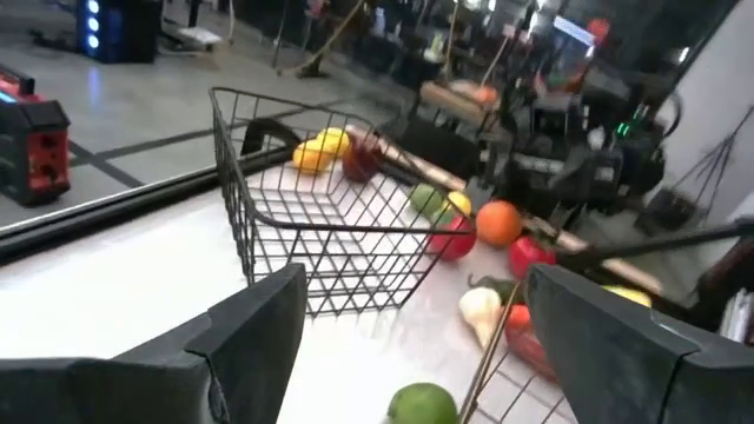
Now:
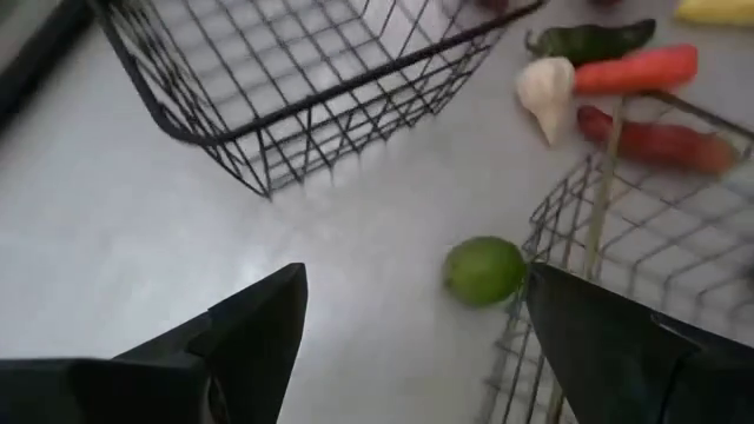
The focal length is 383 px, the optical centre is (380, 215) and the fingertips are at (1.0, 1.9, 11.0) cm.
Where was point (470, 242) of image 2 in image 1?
[414, 384]
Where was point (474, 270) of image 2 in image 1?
[415, 399]
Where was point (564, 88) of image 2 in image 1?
[494, 310]
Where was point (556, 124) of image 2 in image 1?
[489, 334]
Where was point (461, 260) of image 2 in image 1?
[405, 392]
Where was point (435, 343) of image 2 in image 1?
out of view
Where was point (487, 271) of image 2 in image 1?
[425, 402]
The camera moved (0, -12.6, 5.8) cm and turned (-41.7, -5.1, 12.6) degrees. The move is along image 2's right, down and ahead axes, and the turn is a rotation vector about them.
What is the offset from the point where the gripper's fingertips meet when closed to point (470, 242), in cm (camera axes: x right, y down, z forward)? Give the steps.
Same point in image 1: (414, 384)
Lens distortion: small
With the camera's turn undone = (414, 384) rotated by (41.7, 5.1, -12.6) degrees = (452, 78)
Disparity in y = 78 − 242 = -164 px
Pixels from centre = 78 − 215 = -137 px
Depth = (focal length × move down − pixels from centre × move ahead) ÷ disparity = (383 × (-12.6) − (-137) × 5.8) ÷ (-164) = (-4825.8 − (-794.6)) ÷ (-164) = -4031.2 ÷ (-164) = 24.6 cm
Right of the camera = (x − centre x) × depth ÷ focal length = (470 − 380) × 24.6 ÷ 383 = 5.8 cm
Down from the camera = (y − centre y) × depth ÷ focal length = (242 − 215) × 24.6 ÷ 383 = 1.7 cm
From the fingertips = (right, down, depth) − fingertips = (5.8, 1.7, 24.6) − (1.0, 1.9, 11.0) = (4.8, -0.2, 13.6) cm
If I closed now, would that point be between the fingertips? no
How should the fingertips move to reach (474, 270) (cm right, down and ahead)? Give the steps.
Same point in image 1: (415, 399)
Lens distortion: small
With the camera's turn undone = (415, 399) rotated by (41.7, 5.1, -12.6) degrees = (455, 92)
Disparity in y = 92 − 270 = -178 px
Pixels from centre = 92 − 215 = -123 px
Depth = (focal length × move down − pixels from centre × move ahead) ÷ disparity = (383 × (-12.6) − (-123) × 5.8) ÷ (-178) = (-4825.8 − (-713.4)) ÷ (-178) = -4112.4 ÷ (-178) = 23.1 cm
Right of the camera = (x − centre x) × depth ÷ focal length = (474 − 380) × 23.1 ÷ 383 = 5.7 cm
Down from the camera = (y − centre y) × depth ÷ focal length = (270 − 215) × 23.1 ÷ 383 = 3.3 cm
From the fingertips = (right, down, depth) − fingertips = (5.7, 3.3, 23.1) − (1.0, 1.9, 11.0) = (4.7, 1.4, 12.1) cm
If I closed now, would that point be between the fingertips? no
